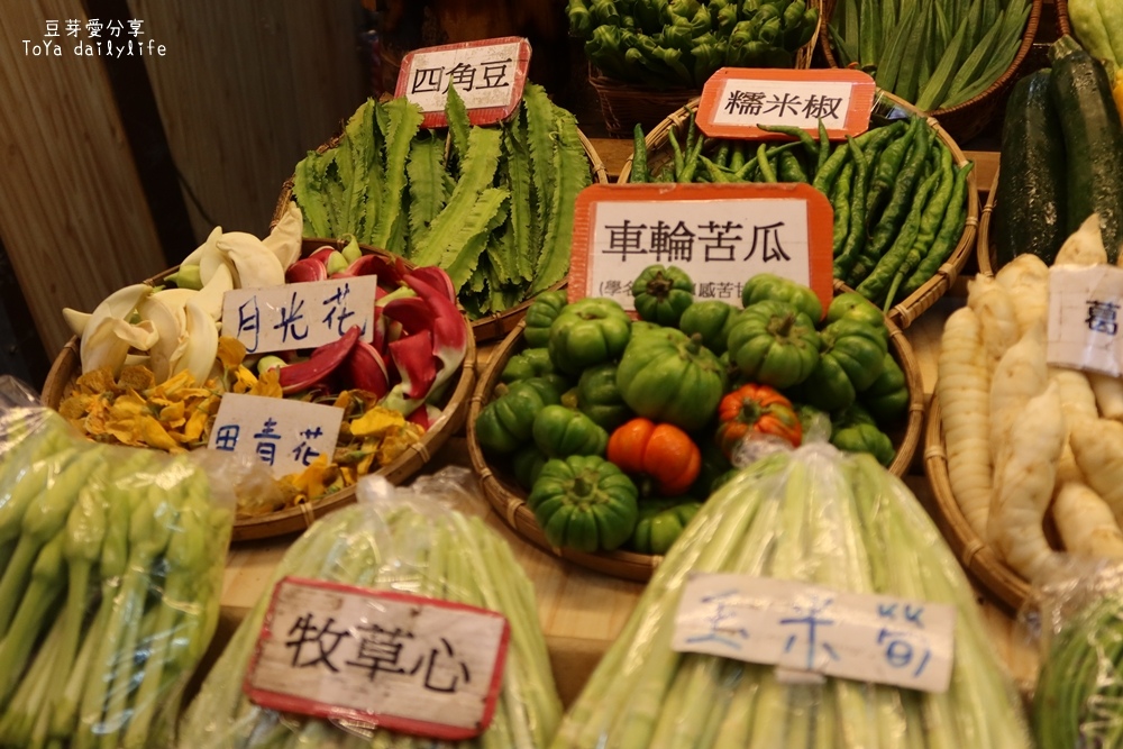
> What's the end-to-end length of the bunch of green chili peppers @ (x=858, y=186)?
approximately 0.285 m
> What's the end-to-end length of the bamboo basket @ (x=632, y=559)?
approximately 0.304 m
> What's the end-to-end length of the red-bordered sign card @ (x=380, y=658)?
approximately 0.134 m
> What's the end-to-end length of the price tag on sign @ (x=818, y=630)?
approximately 0.145 m
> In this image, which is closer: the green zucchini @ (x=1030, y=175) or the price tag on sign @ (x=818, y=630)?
the price tag on sign
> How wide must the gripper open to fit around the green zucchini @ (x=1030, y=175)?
approximately 0.052 m
